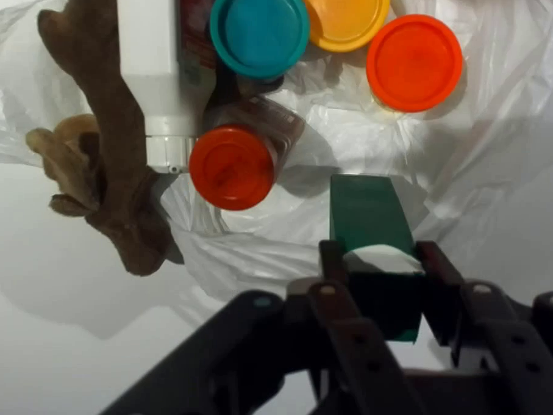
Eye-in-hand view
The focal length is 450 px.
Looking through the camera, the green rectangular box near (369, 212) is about 192 mm away.
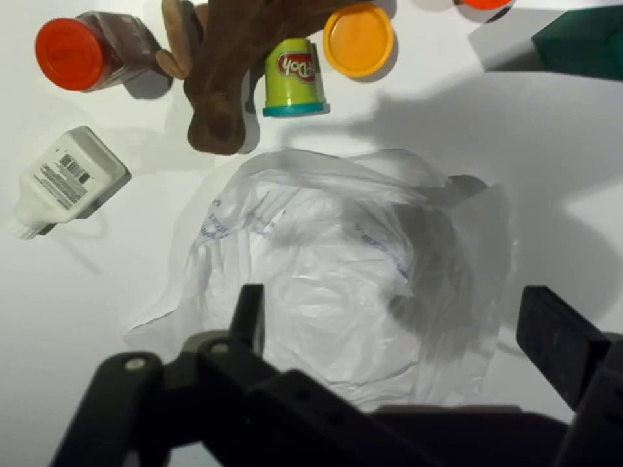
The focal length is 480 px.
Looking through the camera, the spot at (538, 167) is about 436 mm away.
